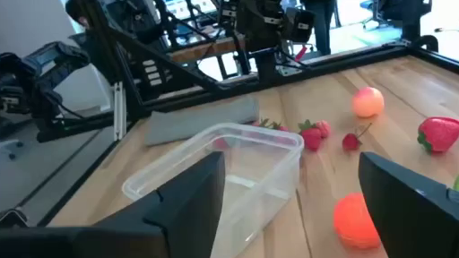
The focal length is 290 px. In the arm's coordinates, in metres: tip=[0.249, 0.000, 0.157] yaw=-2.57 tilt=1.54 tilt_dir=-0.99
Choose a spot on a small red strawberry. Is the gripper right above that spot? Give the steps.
Small red strawberry: pixel (310, 133)
Where the gripper would land: below the image
Error right in the image ≈ 0.016 m
Error up in the image ≈ 0.305 m
Image right, in the arm's axes = (cos(yaw), sin(yaw)) = (cos(-2.57), sin(-2.57)) = (-0.841, -0.541)
Image up, in the arm's axes = (-sin(yaw), cos(yaw)) = (0.541, -0.841)
Move = error right × image right + error up × image up = 0.016 × (-0.841, -0.541) + 0.305 × (0.541, -0.841) = (0.152, -0.265) m
Target = tip + move = (0.249, 0.000) + (0.152, -0.265) = (0.401, -0.265) m
Length of the move = √(0.152² + (-0.265)²) = 0.305 m
Lined up (within 0.02 m)? 0.305 ≥ 0.02, so no
